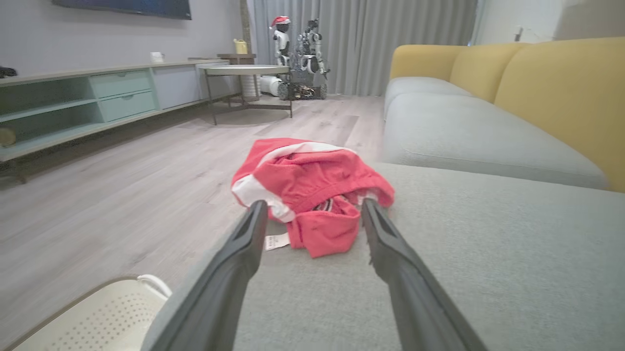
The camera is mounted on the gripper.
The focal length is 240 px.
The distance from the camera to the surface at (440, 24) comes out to 9.9 feet.
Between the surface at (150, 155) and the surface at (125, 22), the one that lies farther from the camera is the surface at (125, 22).
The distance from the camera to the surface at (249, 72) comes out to 6.4 feet.
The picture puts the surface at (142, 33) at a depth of 6.5 feet.
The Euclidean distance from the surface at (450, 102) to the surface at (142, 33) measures 8.1 feet.
